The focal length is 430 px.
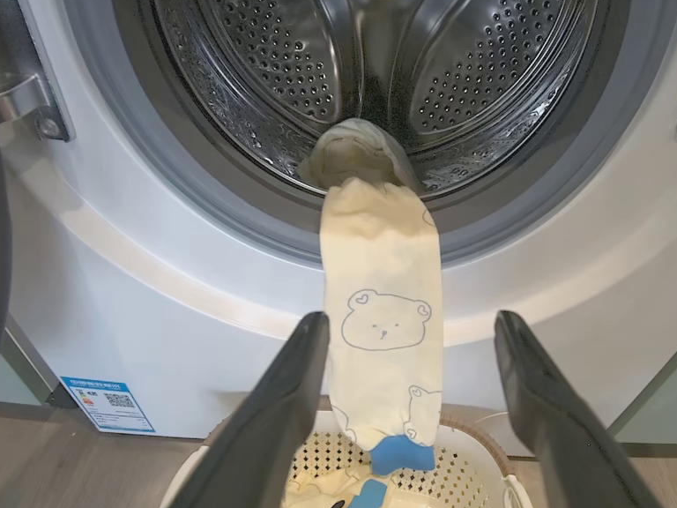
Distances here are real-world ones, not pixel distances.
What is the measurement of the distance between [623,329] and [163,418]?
50.1cm

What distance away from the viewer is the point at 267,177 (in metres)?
0.387

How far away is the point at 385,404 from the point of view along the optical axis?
413 mm

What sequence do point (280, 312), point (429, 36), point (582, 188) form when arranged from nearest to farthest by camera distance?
point (582, 188), point (280, 312), point (429, 36)

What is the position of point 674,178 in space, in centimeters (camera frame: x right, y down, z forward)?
(22.7, -5.2, 25.7)

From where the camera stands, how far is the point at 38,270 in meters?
0.375

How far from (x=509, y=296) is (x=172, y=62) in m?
0.324

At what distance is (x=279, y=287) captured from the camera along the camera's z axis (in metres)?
0.377

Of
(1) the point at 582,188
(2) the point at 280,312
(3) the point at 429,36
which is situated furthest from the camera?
(3) the point at 429,36

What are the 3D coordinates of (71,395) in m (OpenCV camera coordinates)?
(-0.295, 0.159, 0.519)

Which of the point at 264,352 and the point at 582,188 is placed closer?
the point at 582,188

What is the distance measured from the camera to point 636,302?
12.28 inches

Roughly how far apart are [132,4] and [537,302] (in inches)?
13.95

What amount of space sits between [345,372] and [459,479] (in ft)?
0.678

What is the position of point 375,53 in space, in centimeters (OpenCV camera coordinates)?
(4.8, -26.8, 57.5)

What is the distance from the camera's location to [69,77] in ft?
0.923

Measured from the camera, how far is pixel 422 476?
1.610ft

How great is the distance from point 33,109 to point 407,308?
28.6cm

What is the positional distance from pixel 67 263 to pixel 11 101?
138 millimetres

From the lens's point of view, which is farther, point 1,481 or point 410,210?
point 1,481

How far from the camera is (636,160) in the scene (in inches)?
10.05

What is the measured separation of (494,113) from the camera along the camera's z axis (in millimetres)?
594
